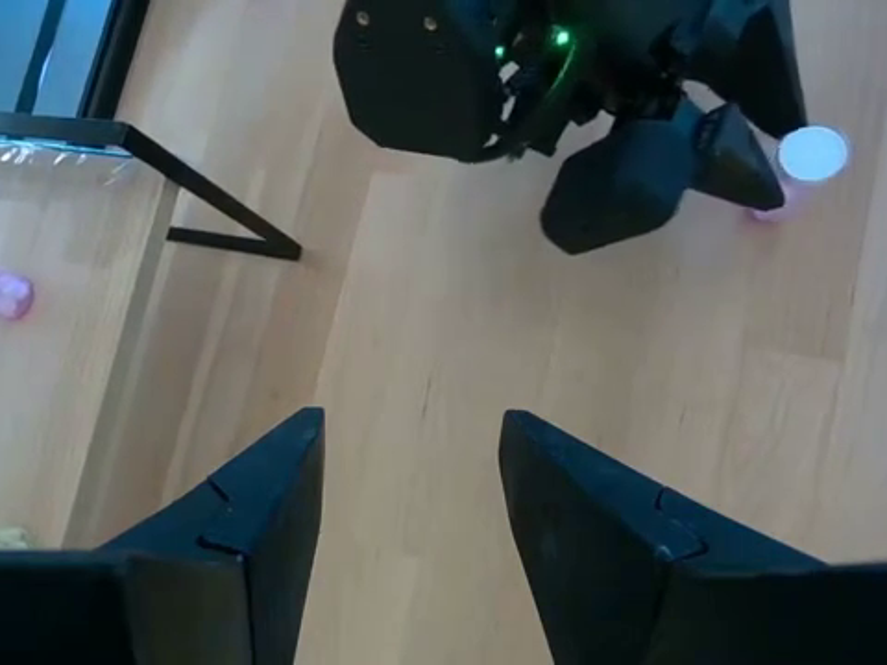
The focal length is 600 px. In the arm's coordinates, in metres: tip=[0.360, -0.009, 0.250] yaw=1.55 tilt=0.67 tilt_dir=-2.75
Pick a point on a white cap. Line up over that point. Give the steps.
White cap: at (815, 152)
Where the gripper would land: (515, 476)
Gap right in the picture ≈ 0.147 m
Gap up in the picture ≈ 0.138 m
Picture right, in the arm's axes = (cos(yaw), sin(yaw)) = (cos(1.55), sin(1.55)) = (0.021, 1.000)
Picture up, in the arm's axes = (-sin(yaw), cos(yaw)) = (-1.000, 0.021)
Move = gap right × picture right + gap up × picture up = 0.147 × (0.021, 1.000) + 0.138 × (-1.000, 0.021) = (-0.135, 0.150) m
Goal = tip + move = (0.360, -0.009) + (-0.135, 0.150) = (0.225, 0.141) m
Distance to move = √((-0.135)² + 0.150²) = 0.202 m
Lined up before moving (within 0.02 m)? 0.202 ≥ 0.02, so no
